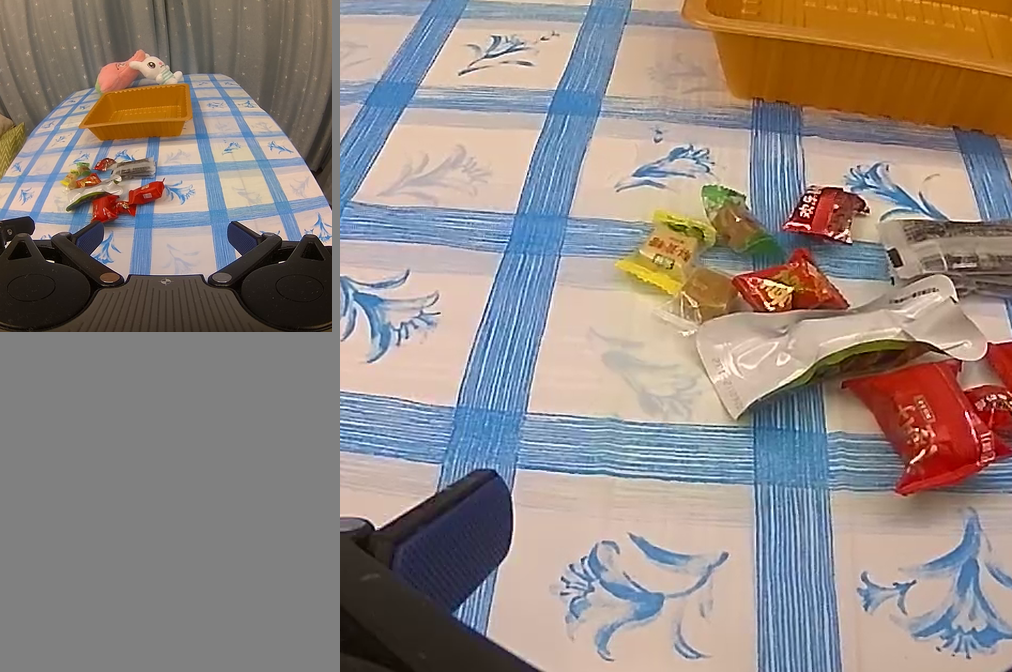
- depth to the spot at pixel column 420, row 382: 12.4in
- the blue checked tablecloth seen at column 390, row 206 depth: 15.0in
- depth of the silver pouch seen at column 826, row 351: 11.9in
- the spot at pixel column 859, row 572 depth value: 10.6in
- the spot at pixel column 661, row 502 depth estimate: 11.3in
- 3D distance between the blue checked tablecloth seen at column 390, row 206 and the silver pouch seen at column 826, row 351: 9.0in
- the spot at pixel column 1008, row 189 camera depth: 16.2in
